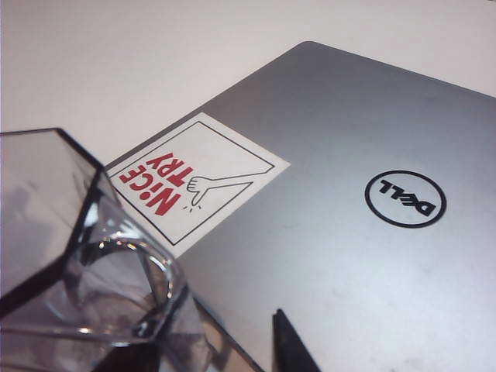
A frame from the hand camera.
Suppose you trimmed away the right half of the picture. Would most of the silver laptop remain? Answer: no
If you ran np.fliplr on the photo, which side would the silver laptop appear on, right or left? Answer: left
